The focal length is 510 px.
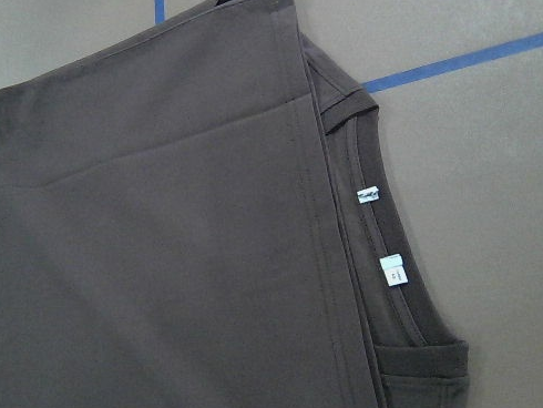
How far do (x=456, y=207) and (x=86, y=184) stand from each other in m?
0.30

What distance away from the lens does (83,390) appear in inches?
14.81

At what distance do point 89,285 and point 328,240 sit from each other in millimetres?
197

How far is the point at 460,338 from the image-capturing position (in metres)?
0.31

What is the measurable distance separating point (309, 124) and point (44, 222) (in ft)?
0.81

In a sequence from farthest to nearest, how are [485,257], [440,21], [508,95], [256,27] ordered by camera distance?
[256,27], [440,21], [508,95], [485,257]

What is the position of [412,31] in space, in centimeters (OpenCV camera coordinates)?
(10.2, -12.5, 38.2)

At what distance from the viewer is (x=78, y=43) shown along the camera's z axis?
19.78 inches

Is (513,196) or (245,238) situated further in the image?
(245,238)

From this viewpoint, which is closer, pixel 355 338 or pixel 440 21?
pixel 355 338

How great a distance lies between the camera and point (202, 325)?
0.36 metres

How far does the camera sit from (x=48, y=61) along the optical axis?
1.671ft

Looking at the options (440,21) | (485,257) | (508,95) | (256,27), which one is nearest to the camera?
(485,257)

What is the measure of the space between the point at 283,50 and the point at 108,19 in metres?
0.20

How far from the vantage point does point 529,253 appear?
1.017 feet

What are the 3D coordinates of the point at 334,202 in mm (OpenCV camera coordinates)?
(43, -1, 358)

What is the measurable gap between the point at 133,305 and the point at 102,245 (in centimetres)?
6.1

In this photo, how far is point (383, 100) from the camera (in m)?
0.37

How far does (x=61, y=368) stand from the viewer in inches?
15.31

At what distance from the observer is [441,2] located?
0.38 m

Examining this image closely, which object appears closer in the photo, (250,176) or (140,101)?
(250,176)

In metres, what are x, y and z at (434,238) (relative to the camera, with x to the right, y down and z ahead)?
(0.103, 0.022, 0.330)

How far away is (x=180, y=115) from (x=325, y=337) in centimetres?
21.9
